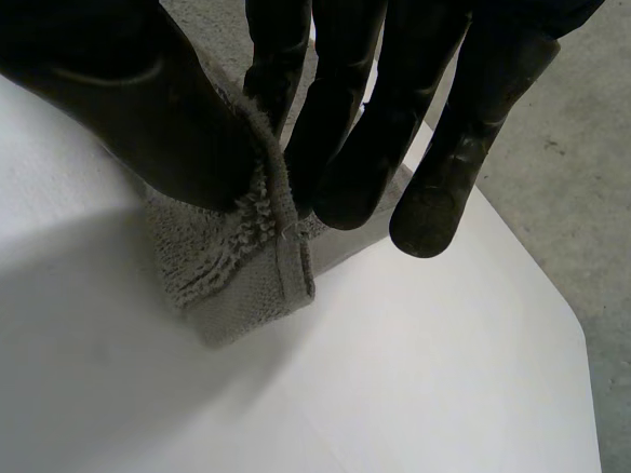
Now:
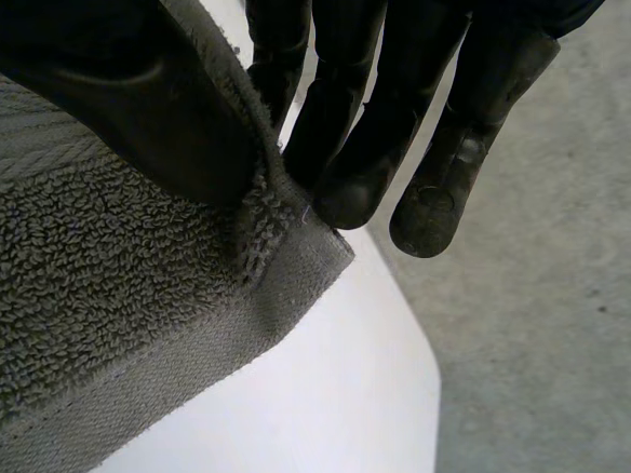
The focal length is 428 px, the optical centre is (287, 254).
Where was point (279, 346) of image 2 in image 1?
[446, 285]
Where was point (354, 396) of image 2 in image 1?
[510, 332]
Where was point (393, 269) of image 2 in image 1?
[517, 234]
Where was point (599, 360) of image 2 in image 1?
out of view
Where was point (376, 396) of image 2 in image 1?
[528, 335]
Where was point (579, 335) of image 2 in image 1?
out of view
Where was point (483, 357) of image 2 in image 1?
[628, 308]
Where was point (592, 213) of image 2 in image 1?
out of view
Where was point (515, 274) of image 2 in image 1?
out of view
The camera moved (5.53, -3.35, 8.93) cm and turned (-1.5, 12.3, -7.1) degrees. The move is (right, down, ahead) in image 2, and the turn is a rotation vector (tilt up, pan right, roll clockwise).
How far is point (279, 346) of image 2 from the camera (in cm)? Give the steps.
In image 1: (446, 285)
Lens distortion: small
Without the rotation = (446, 285) rotated by (1.5, -12.3, 7.1) degrees = (344, 285)
Shift in x = 344 - 279 = 65 px
Pixels from centre = 344 - 287 = 57 px
Depth = (focal length * move right - pixels from centre * move ahead) / shift = (428 * 5.53 - 57 * 8.93) / 65 = (2366.84 - 509.01) / 65 = 1857.83 / 65 = 28.6 cm
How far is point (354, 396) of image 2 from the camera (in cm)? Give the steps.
In image 1: (510, 332)
Lens distortion: small
Without the rotation = (510, 332) rotated by (1.5, -12.3, 7.1) degrees = (394, 334)
Shift in y = 334 - 396 = -62 px
Pixels from centre = 334 - 254 = 80 px
Depth = (focal length * move down - pixels from centre * move ahead) / shift = (428 * (-3.35) - 80 * 8.93) / (-62) = (-1433.8 - 714.4) / (-62) = -2148.2 / (-62) = 34.6 cm
